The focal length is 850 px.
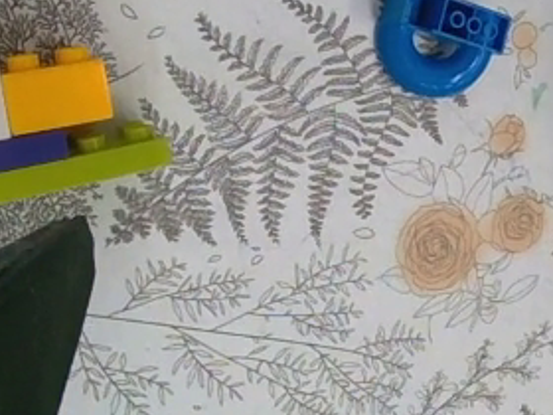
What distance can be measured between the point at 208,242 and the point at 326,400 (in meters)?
0.087

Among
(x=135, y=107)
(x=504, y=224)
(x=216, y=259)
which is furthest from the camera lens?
(x=504, y=224)

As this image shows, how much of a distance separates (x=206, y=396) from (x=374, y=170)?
4.37 inches

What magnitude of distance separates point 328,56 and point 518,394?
18.2 centimetres

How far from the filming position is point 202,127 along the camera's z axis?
32.0 cm

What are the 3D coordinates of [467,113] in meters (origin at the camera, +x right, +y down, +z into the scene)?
(0.081, -0.040, 0.356)

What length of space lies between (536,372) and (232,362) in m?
0.147

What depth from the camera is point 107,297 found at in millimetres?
321

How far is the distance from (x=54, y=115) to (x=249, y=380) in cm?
13.6

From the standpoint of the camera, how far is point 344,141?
1.114 ft

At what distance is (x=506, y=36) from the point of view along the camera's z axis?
33.5 cm

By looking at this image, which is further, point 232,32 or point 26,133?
point 232,32

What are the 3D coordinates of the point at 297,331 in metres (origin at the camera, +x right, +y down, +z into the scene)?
(0.009, 0.049, 0.349)

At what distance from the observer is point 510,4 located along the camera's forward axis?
35.3cm

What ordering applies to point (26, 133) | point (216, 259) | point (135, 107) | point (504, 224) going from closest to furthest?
point (26, 133), point (135, 107), point (216, 259), point (504, 224)

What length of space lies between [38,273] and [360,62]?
22.8cm

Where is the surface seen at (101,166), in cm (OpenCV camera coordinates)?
(-5.6, -1.4, 27.9)

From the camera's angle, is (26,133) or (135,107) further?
(135,107)

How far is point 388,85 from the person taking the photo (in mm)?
341

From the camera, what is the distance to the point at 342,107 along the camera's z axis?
337 millimetres

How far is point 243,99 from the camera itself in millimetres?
323

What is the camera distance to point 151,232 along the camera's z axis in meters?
0.322

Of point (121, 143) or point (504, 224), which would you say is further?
point (504, 224)
